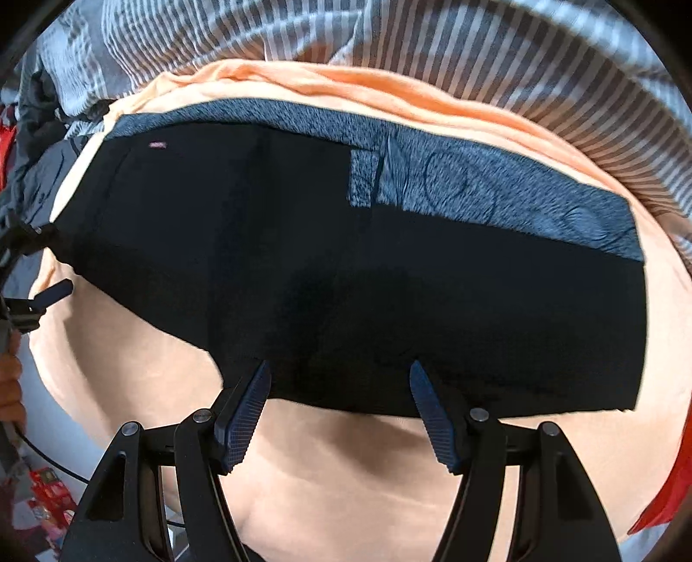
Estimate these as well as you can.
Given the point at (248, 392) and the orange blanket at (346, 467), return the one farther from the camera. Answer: orange blanket at (346, 467)
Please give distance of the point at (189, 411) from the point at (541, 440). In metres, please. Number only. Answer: 0.208
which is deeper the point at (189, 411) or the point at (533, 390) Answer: point at (189, 411)
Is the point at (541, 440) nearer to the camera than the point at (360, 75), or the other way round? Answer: point at (541, 440)
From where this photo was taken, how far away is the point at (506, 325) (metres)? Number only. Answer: 0.132
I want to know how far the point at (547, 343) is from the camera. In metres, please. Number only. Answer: 0.126
